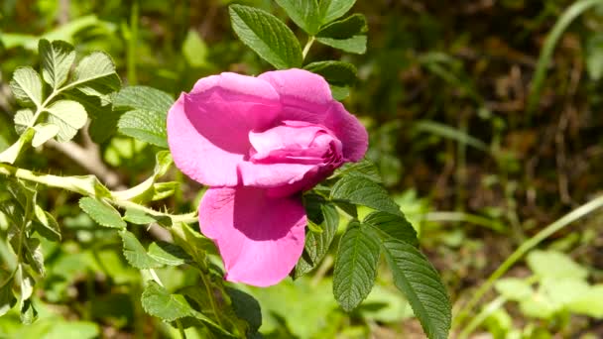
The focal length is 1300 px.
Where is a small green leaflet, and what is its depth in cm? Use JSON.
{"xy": [355, 267], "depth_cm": 49.1}
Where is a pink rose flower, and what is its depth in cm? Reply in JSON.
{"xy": [261, 163], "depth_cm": 47.1}
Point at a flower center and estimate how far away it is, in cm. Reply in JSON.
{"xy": [296, 145], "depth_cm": 46.6}
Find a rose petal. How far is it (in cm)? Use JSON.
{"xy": [218, 125], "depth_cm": 48.6}
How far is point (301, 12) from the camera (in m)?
0.555
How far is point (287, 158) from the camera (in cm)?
46.7
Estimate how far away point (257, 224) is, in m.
0.479
